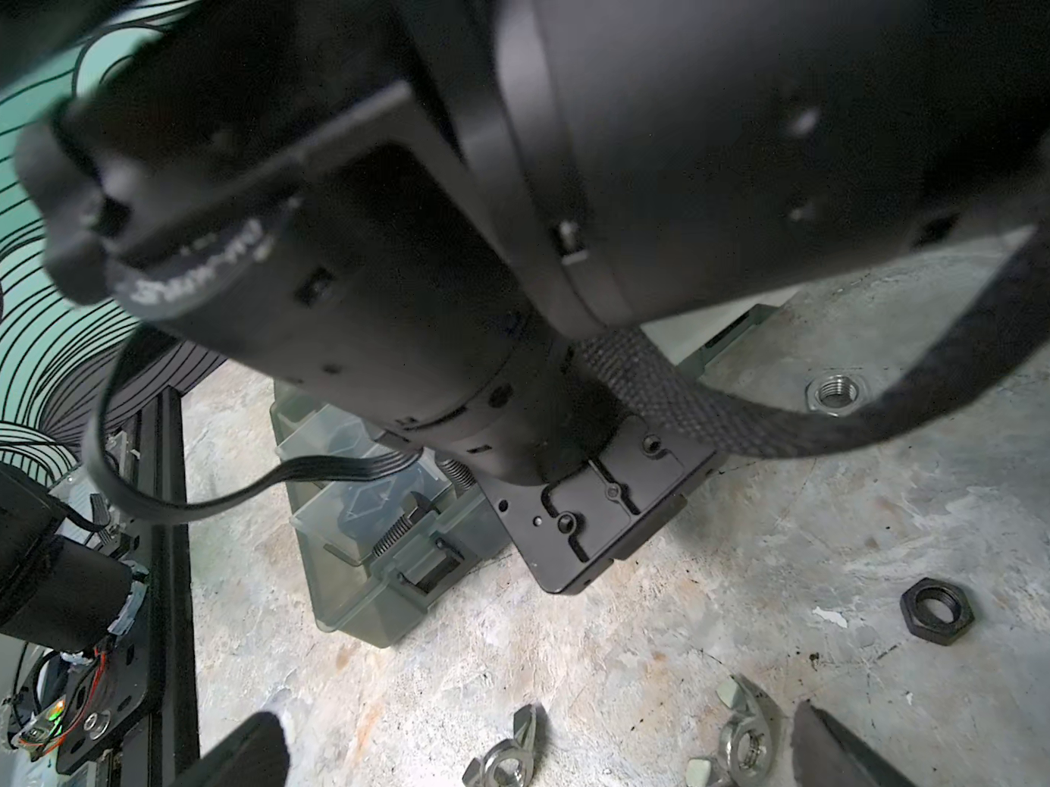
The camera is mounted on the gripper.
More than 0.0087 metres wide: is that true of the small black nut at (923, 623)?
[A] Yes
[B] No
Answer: A
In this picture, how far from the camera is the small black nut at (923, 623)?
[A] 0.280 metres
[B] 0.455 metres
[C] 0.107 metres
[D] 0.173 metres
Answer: D
